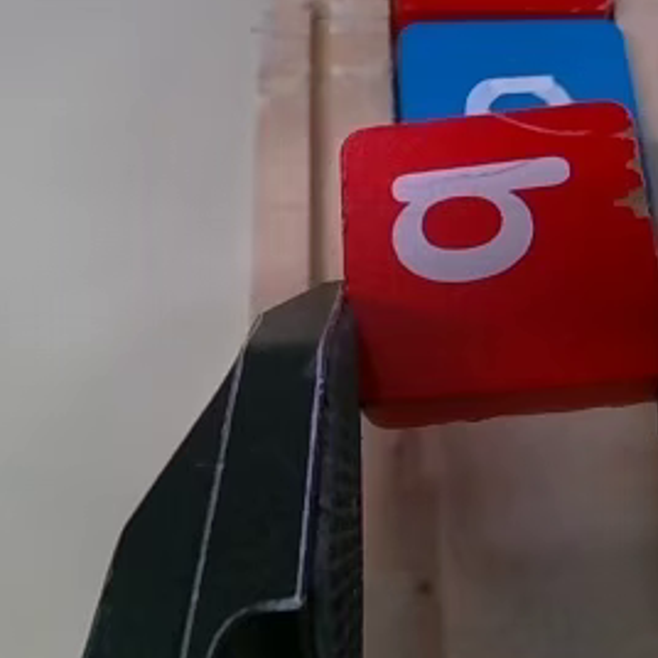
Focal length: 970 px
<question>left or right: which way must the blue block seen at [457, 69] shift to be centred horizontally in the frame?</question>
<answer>left</answer>
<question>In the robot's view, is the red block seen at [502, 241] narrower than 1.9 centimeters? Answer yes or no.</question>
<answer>No</answer>
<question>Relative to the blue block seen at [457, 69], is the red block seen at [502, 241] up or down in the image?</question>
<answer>down</answer>
